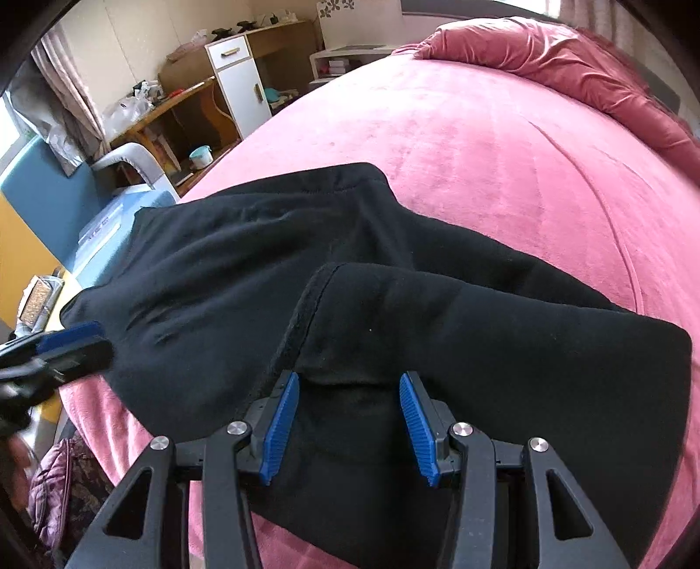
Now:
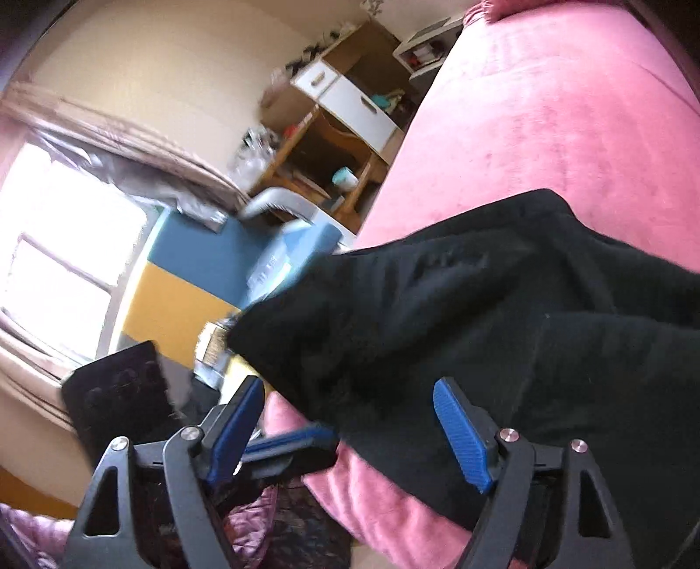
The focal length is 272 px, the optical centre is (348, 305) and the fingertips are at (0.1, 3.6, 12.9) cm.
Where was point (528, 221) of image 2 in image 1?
[341, 188]
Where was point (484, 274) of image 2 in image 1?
[280, 229]
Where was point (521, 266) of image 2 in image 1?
[319, 226]
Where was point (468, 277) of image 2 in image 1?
[262, 229]
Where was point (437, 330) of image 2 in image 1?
[214, 275]
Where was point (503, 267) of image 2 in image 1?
[301, 225]
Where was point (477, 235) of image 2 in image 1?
[285, 195]
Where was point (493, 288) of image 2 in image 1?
[283, 243]
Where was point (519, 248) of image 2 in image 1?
[323, 210]
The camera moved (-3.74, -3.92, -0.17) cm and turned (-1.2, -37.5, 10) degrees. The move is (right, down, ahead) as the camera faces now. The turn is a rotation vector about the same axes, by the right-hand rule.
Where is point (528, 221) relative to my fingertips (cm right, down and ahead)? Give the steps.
Match in image 1: (341, 188)
Lens distortion: too large to triangulate
Estimated depth ≈ 16.6 cm
Right of the camera ≈ 13.7 cm
Down from the camera ≈ -6.4 cm
Offset = (right, down, depth) - fingertips = (13.7, -6.4, 16.6) - (0.1, 3.6, 12.9) = (13.6, -10.0, 3.7) cm
Between the fingers? no
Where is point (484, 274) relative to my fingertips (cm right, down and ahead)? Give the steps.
Match in image 1: (280, 229)
Lens distortion: small
With the camera's turn undone = (280, 229) rotated by (1.2, 37.5, -10) degrees = (451, 216)
Parallax in y = 216 - 274 = -58 px
Pixels from centre = 216 - 305 = -89 px
Depth = (focal length * move down - pixels from centre * move ahead) / parallax = (272 * (-3.92) - (-89) * (-0.17)) / (-58) = (-1066.24 - 15.13) / (-58) = -1081.37 / (-58) = 18.6 cm
Right of the camera ≈ 10.3 cm
Down from the camera ≈ -2.4 cm
Offset = (right, down, depth) - fingertips = (10.3, -2.4, 18.6) - (0.1, 3.6, 12.9) = (10.2, -6.0, 5.7) cm
Between the fingers? no
